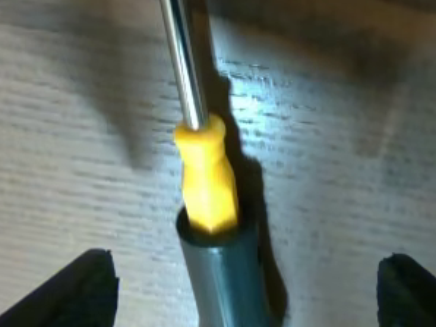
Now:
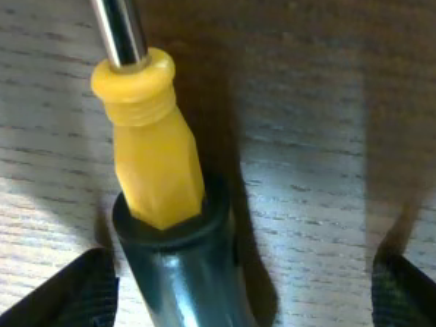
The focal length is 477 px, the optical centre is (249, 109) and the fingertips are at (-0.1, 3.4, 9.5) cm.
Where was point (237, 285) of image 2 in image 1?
[259, 280]
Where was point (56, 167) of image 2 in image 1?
[132, 192]
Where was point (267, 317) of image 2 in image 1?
[279, 309]
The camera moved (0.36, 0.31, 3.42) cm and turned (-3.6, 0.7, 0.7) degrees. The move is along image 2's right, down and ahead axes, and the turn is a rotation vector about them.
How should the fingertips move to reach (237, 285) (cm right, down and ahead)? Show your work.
Same point in image 1: (259, 280)
Lens distortion: small
With the camera's turn undone = (259, 280) rotated by (3.6, -0.7, -0.7) degrees = (255, 247)
Parallax in y = 247 − 285 = -38 px
Pixels from centre = 247 − 109 = 138 px
Depth = (focal length × move down − pixels from centre × move ahead) / parallax = (477 × 0.31 − 138 × 3.42) / (-38) = (147.87 − 471.96) / (-38) = -324.09 / (-38) = 8.5 cm
Right of the camera = (x − centre x) × depth / focal length = (237 − 249) × 8.5 / 477 = -0.2 cm
Down from the camera = (y − centre y) × depth / focal length = (285 − 109) × 8.5 / 477 = 3.1 cm
From the fingertips = (right, down, depth) − fingertips = (-0.2, 3.1, 8.5) − (-0.1, 3.4, 9.5) = (-0.1, -0.3, -1.0) cm
Between the fingers? yes
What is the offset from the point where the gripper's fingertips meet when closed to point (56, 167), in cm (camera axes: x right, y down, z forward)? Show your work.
Same point in image 1: (132, 192)
Lens distortion: small
With the camera's turn undone = (132, 192) rotated by (3.6, -0.7, -0.7) degrees = (128, 163)
Parallax in x = 128 − 56 = 72 px
Pixels from centre = 128 − 249 = -121 px
Depth = (focal length × move right − pixels from centre × move ahead) / parallax = (477 × 0.36 − (-121) × 3.42) / 72 = (171.72 − (-413.82)) / 72 = 585.54 / 72 = 8.1 cm
Right of the camera = (x − centre x) × depth / focal length = (56 − 249) × 8.1 / 477 = -3.3 cm
Down from the camera = (y − centre y) × depth / focal length = (167 − 109) × 8.1 / 477 = 1.0 cm
From the fingertips = (right, down, depth) − fingertips = (-3.3, 1.0, 8.1) − (-0.1, 3.4, 9.5) = (-3.2, -2.4, -1.4) cm
Between the fingers? no
